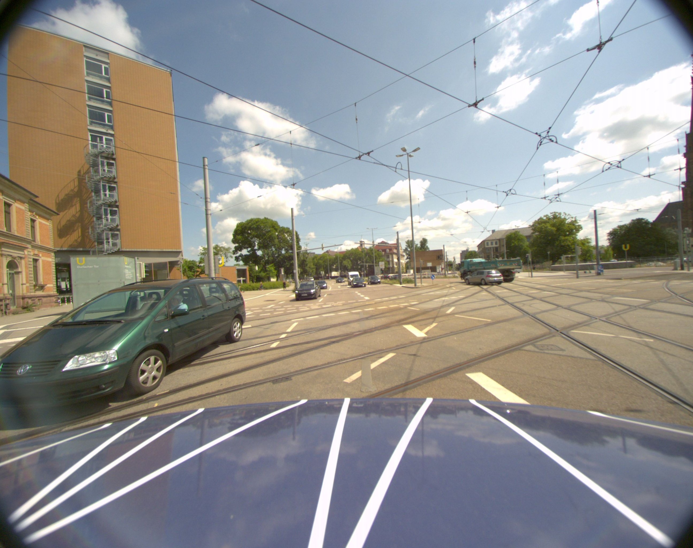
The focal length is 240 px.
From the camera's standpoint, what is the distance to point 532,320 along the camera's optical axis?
26.3 ft

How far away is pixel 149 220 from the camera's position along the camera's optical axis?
1541 inches

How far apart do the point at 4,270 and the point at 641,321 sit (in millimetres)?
37417

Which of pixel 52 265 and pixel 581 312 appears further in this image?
pixel 52 265

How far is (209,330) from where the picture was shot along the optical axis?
525 cm

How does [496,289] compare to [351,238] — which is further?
[351,238]

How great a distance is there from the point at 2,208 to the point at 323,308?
27.5m

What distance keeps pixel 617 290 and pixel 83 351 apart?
24.7m

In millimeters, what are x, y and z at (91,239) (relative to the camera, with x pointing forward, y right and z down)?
(35458, -37408, -5345)

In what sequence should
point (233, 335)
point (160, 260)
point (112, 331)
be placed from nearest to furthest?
point (112, 331)
point (233, 335)
point (160, 260)

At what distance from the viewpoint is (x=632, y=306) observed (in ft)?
31.8

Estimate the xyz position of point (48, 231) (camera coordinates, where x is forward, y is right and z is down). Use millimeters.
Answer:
(27049, -33303, -5004)

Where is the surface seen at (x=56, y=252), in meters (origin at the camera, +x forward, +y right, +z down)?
(28.21, -33.79, -2.75)

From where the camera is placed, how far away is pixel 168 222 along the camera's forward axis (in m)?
40.5

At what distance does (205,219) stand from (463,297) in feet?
58.8

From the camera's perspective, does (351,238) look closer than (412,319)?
No

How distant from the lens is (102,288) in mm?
17937

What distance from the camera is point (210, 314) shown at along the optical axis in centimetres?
548

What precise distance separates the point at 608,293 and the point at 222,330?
20.3 m

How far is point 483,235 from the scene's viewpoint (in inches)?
1007

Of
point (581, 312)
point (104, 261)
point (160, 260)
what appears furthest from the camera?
point (160, 260)

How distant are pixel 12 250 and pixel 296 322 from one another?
27707 millimetres

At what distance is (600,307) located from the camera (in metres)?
9.99
